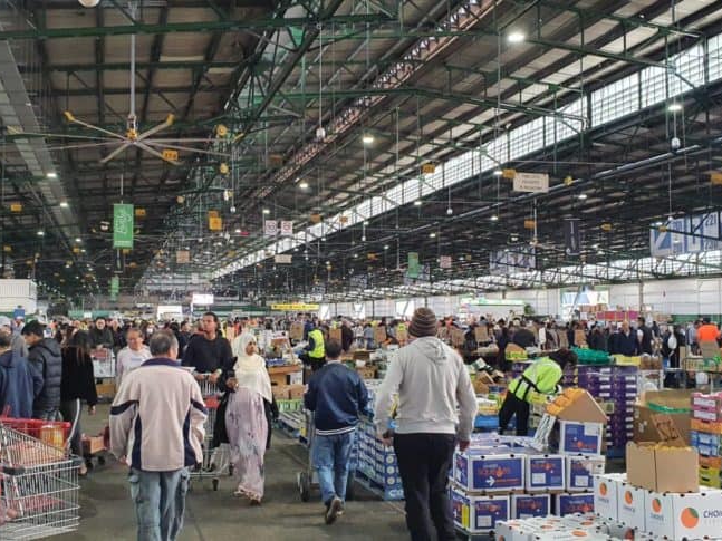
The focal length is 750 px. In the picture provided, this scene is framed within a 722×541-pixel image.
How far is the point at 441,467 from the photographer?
479cm

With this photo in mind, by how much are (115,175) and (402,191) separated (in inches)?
435

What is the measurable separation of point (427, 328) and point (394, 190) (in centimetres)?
2621

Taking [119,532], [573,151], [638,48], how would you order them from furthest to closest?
[573,151] → [638,48] → [119,532]

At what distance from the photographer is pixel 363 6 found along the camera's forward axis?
1264cm

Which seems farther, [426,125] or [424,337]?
[426,125]

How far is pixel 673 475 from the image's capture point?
480 cm

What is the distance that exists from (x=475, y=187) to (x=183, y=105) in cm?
1389

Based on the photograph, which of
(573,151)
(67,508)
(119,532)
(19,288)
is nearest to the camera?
(67,508)

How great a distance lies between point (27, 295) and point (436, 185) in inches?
630

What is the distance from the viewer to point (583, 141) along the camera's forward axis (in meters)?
19.1

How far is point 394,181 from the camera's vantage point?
27.7 metres

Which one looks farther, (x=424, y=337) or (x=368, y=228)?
(x=368, y=228)

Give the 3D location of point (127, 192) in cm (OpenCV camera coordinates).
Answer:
(-869, -291, 2763)

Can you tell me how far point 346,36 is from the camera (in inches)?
452

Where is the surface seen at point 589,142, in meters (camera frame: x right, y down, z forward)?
(5.85, -3.29, 19.23)

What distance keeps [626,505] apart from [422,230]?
26.7m

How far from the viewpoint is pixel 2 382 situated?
7.04m

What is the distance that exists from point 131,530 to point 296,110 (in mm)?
13115

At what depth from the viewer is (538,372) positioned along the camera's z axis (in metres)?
8.56

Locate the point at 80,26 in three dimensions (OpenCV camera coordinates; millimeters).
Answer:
(-4540, -3960, 12004)

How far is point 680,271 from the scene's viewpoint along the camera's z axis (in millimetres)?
49910

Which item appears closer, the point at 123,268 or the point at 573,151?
the point at 573,151
